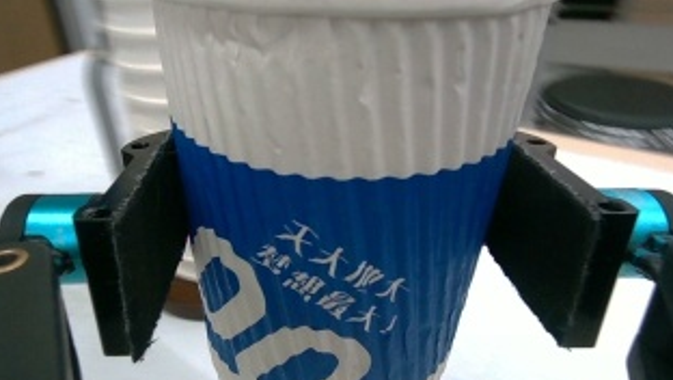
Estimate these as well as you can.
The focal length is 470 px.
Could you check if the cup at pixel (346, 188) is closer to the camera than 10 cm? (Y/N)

Y

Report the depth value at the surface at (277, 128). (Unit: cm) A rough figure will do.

7 cm

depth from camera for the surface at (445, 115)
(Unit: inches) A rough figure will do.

3 in

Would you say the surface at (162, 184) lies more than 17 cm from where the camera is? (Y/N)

N

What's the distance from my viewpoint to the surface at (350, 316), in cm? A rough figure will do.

8 cm

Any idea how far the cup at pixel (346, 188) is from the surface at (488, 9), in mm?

31 mm

